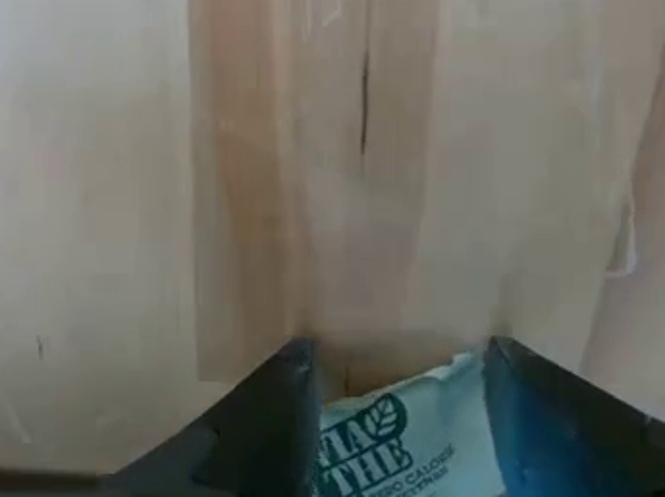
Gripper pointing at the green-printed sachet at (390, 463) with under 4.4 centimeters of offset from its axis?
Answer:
yep
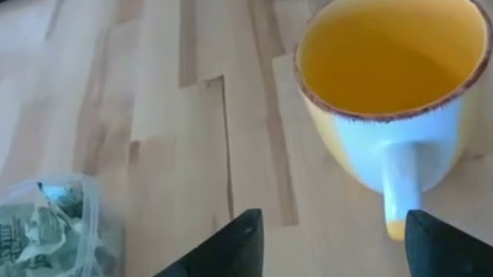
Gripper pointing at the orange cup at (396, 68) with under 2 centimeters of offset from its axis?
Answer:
nope
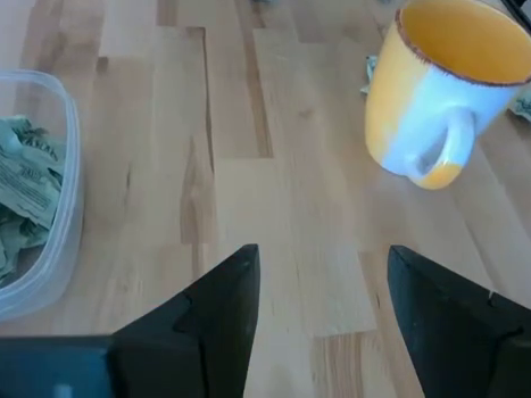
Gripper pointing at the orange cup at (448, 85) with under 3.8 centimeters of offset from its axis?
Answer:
nope
